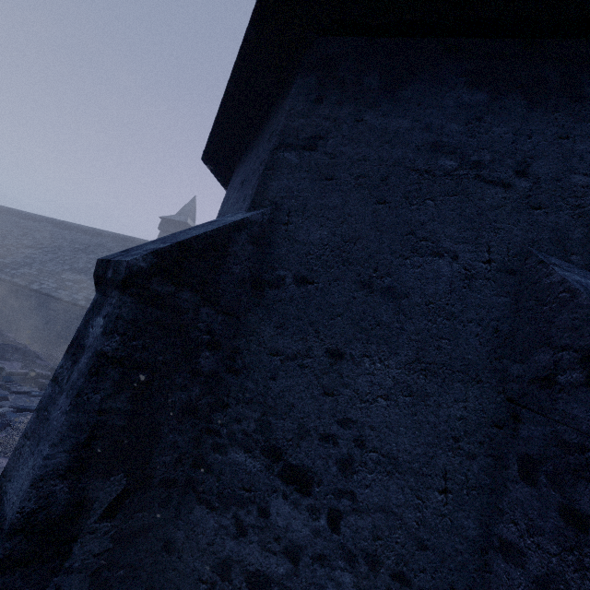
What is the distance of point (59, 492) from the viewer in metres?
1.82

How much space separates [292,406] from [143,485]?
1250 millimetres

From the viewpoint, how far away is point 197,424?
8.28 feet

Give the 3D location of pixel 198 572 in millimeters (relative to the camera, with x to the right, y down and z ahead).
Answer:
(-749, 2162, 2295)

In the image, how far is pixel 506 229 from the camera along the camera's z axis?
8.09 feet

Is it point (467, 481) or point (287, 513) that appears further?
point (287, 513)

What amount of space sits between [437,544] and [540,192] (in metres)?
2.84

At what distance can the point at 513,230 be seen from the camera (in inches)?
96.5

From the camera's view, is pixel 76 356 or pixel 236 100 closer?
pixel 76 356

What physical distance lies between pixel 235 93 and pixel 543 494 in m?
5.50

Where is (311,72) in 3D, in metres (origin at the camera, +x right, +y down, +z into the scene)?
(0.18, -2.51, 3.32)

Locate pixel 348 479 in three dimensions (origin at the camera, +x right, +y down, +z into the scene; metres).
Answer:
(0.41, 1.41, 2.24)

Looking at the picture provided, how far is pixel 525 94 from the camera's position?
2.73 meters

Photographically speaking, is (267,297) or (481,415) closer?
(481,415)

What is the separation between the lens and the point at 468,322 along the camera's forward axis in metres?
2.35

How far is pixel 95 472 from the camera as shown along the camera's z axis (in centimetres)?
195

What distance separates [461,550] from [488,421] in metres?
0.87

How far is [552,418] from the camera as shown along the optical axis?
1.81 m

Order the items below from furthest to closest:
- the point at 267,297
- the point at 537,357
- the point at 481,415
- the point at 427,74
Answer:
the point at 427,74, the point at 267,297, the point at 481,415, the point at 537,357

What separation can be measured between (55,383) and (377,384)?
2393mm

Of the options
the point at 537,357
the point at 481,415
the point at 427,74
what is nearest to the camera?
the point at 537,357

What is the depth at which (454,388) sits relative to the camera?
2.25 m

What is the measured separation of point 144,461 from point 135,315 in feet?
3.64
